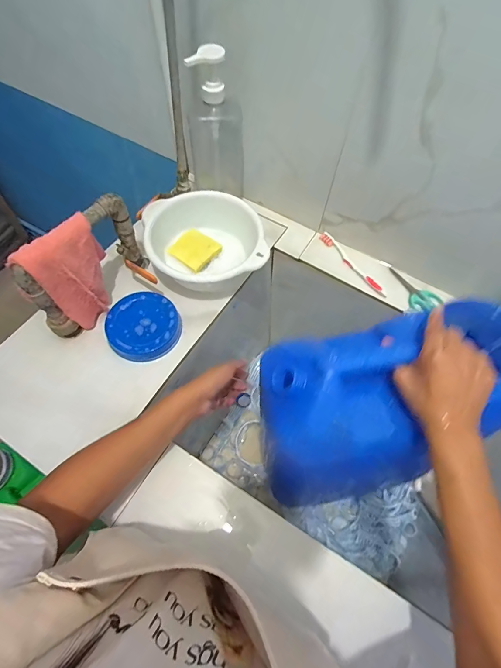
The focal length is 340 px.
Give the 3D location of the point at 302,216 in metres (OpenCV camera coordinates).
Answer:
(0.107, -0.241, 0.707)

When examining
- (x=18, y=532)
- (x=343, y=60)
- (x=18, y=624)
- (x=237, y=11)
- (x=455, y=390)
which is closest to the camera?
(x=18, y=624)

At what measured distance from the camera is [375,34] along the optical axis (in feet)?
1.400

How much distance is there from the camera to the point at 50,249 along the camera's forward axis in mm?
464

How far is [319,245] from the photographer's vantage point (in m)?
0.694

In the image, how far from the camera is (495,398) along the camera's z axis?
1.369 feet

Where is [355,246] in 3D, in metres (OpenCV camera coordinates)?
(0.208, -0.173, 0.683)

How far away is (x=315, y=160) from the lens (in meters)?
0.594

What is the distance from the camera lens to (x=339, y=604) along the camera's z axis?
0.429 m

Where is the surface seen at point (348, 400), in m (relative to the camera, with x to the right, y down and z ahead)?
(0.112, 0.076, 0.393)

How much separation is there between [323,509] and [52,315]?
72.6cm

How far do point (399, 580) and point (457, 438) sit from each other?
615 mm

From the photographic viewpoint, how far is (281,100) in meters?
0.555

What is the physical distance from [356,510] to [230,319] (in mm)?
555

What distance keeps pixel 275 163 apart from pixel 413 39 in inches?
11.00

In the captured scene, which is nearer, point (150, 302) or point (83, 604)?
point (83, 604)

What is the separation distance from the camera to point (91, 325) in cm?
58.9

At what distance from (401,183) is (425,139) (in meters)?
0.072

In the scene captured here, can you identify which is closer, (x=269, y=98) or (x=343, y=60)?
(x=343, y=60)

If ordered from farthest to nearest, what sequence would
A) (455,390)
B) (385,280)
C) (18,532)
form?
(385,280) > (455,390) > (18,532)

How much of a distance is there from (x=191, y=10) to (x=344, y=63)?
262mm

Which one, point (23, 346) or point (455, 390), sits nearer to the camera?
point (455, 390)

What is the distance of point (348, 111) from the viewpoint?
19.89 inches
